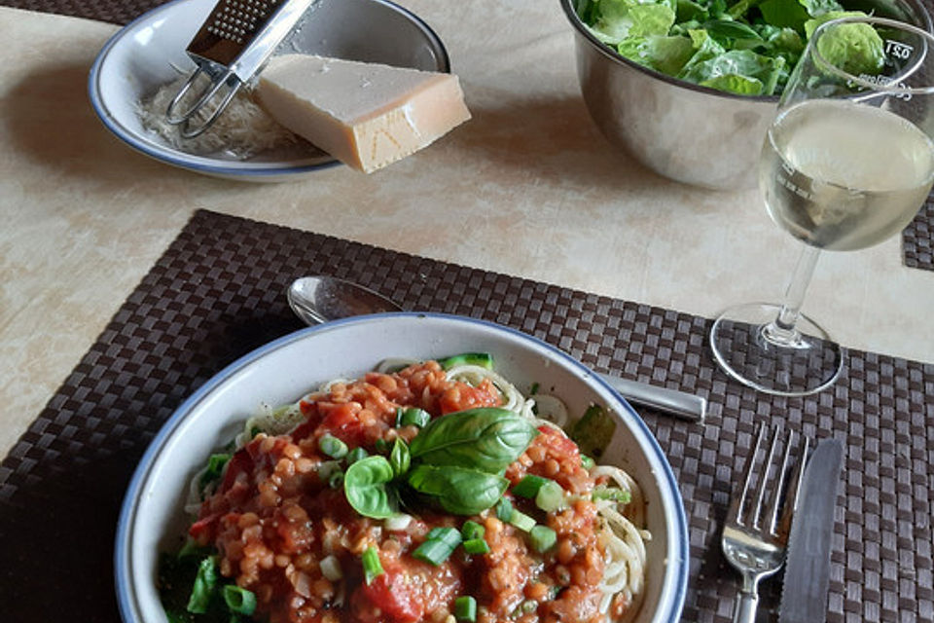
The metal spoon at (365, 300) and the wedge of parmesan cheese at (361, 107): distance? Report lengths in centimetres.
12.2 centimeters.

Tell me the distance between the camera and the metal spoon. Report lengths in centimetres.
70.8 centimeters.

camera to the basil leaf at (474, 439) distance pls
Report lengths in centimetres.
57.6 centimeters.

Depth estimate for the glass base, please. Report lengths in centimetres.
72.3 centimeters.

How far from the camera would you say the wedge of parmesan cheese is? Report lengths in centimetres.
77.9 centimeters.

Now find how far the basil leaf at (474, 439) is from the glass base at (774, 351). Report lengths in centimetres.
20.8 centimeters.

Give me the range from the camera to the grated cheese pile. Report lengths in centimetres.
81.2 centimeters.

